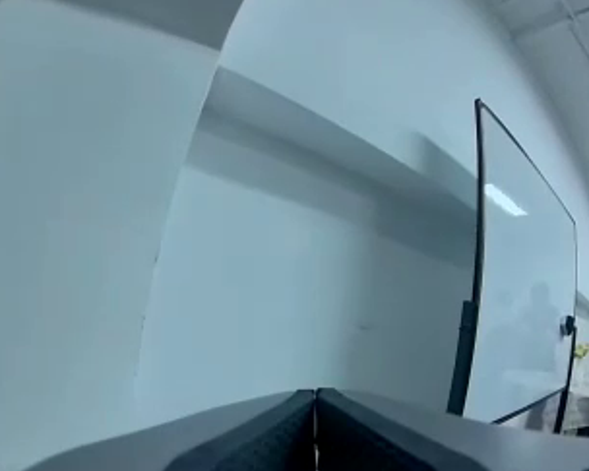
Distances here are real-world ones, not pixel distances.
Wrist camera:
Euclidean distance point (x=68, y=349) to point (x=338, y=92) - 0.693 meters.
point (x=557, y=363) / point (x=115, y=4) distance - 1.822 meters.
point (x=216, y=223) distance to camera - 0.612 meters.
